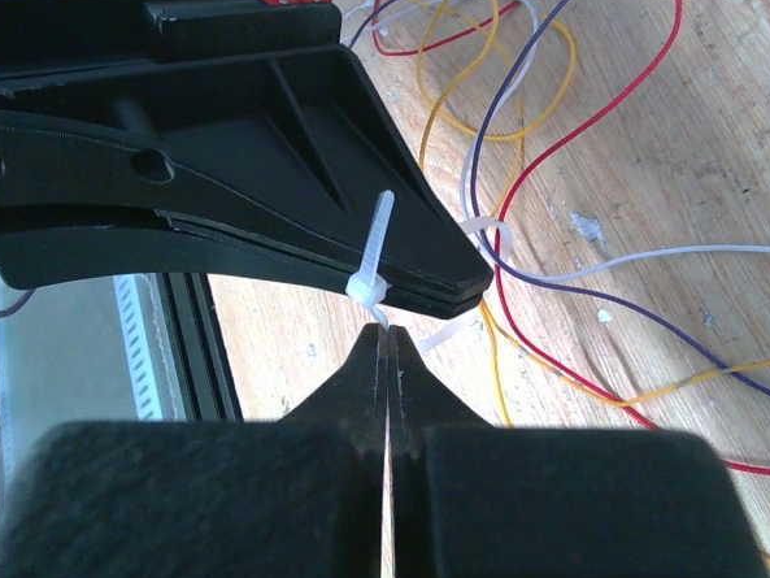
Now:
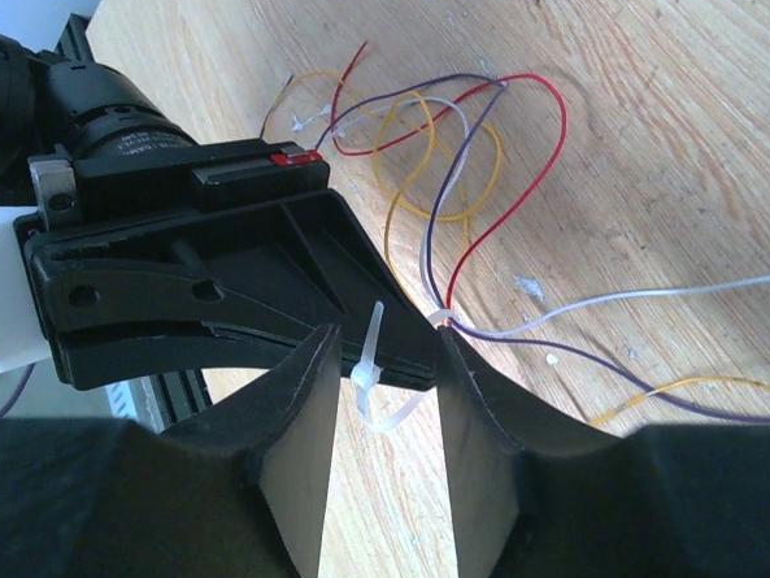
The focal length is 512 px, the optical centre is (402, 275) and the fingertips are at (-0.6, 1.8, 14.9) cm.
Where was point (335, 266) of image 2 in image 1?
[340, 150]
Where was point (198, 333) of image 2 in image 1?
[151, 225]
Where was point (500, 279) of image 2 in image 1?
[553, 216]
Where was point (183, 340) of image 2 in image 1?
[134, 234]
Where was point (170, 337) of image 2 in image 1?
[117, 228]
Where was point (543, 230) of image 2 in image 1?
[615, 160]
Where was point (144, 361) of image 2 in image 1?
[88, 258]
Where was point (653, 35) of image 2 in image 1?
out of view
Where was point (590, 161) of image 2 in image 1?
[690, 76]
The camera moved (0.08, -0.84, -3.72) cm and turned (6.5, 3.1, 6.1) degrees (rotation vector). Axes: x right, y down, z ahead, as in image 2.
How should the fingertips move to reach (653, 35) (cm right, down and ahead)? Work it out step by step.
Same point in image 1: out of view, so can't triangulate
Estimated depth ≈ 21.9 cm
Right of the camera ≈ 10.9 cm
Down from the camera ≈ -10.4 cm
From the fingertips = (right, down, depth) - fingertips = (10.9, -10.4, 21.9) - (-0.6, 1.8, 14.9) = (11.5, -12.2, 7.0) cm
Between the fingers? no
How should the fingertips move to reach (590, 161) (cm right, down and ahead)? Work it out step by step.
Same point in image 1: (690, 76)
Lens distortion: small
Without the rotation = (690, 76) rotated by (-6.5, -3.1, -6.1) degrees = (626, 119)
Disparity in y = 119 - 161 = -42 px
Pixels from centre = 119 - 275 = -156 px
Depth = (focal length · move down - pixels from centre · move ahead) / disparity = (512 · (-0.84) - (-156) · (-3.72)) / (-42) = (-430.08 - 580.32) / (-42) = -1010.4 / (-42) = 24.1 cm
Right of the camera = (x - centre x) · depth / focal length = (590 - 402) · 24.1 / 512 = 8.8 cm
Down from the camera = (y - centre y) · depth / focal length = (161 - 275) · 24.1 / 512 = -5.4 cm
From the fingertips = (right, down, depth) - fingertips = (8.8, -5.4, 24.1) - (-0.6, 1.8, 14.9) = (9.4, -7.2, 9.2) cm
Between the fingers? no
